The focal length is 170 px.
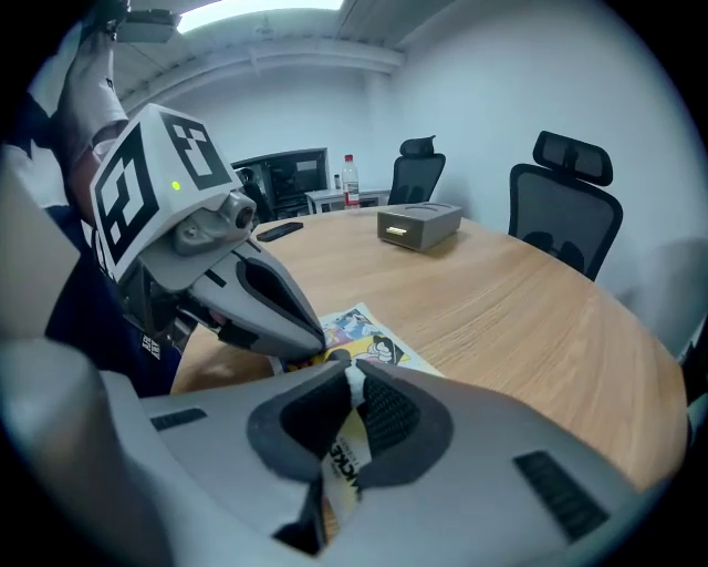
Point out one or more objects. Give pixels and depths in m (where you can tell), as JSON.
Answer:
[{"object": "separate side desk", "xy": [331, 199], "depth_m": 1.610}, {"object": "white printed strip", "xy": [344, 464]}]

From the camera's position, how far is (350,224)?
1.758 feet

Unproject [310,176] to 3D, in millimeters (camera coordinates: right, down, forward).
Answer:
(-691, -1651, 2347)

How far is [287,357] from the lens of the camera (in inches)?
4.83

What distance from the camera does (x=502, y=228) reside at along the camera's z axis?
1.023 metres

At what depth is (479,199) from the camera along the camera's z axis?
44.80 inches

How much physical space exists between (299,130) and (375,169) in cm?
129.4

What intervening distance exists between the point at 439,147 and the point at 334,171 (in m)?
1.564

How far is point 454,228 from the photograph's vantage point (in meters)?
0.414

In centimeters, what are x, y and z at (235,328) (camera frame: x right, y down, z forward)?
(-7.3, 2.9, 8.8)

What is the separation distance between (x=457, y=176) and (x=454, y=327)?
170.7 centimetres

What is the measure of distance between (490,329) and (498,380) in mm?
65

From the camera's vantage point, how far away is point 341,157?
2.196 meters

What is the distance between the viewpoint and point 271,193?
2.306m

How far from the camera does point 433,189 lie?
3.556 ft

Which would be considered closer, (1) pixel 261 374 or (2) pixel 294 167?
(1) pixel 261 374

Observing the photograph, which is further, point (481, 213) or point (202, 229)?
point (481, 213)

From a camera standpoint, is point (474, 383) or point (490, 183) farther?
point (490, 183)
